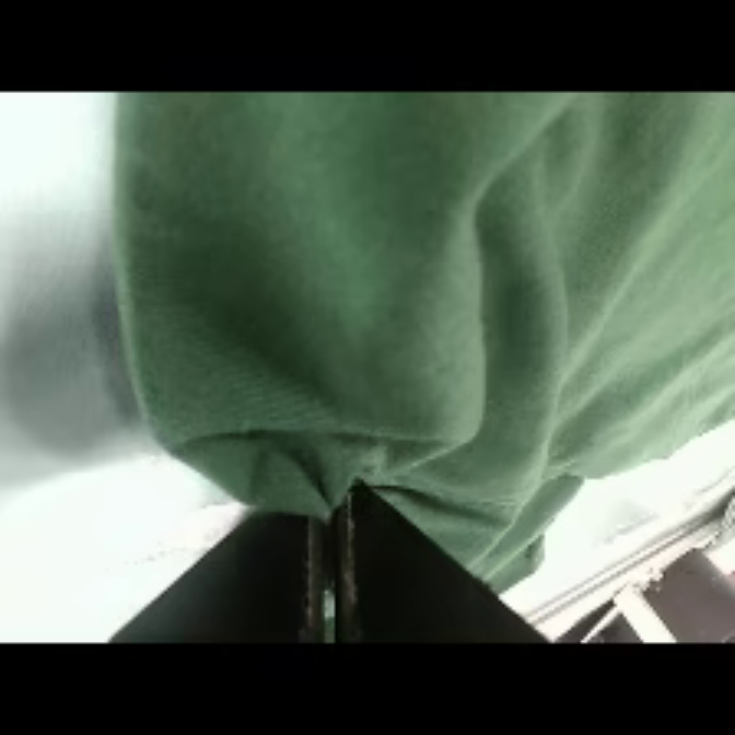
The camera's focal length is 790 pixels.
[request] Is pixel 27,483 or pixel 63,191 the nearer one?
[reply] Pixel 63,191.
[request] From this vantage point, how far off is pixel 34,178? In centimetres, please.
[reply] ~9.9cm.
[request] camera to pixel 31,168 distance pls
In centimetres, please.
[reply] ~9.8cm.
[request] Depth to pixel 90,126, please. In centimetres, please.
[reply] ~9.8cm.
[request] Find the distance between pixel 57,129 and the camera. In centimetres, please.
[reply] ~9.6cm.
